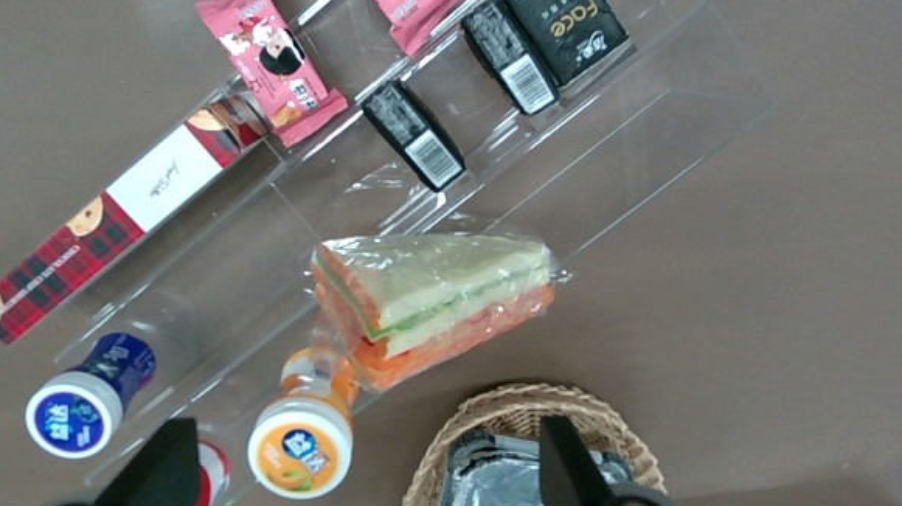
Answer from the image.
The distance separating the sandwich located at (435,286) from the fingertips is 14.7 centimeters.
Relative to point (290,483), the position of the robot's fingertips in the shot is higher.
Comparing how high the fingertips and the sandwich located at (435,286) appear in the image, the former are lower.
